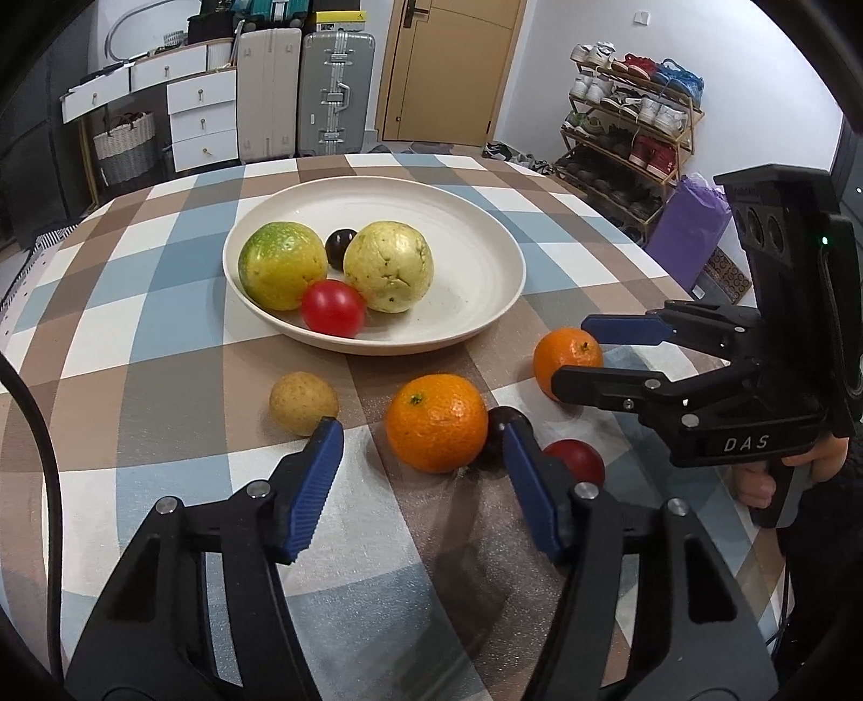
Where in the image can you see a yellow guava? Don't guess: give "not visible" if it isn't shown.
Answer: x=389, y=267
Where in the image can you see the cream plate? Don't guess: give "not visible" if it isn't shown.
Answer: x=485, y=280
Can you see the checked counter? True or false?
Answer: true
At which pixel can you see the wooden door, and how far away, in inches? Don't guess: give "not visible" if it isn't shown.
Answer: x=448, y=70, 75 in
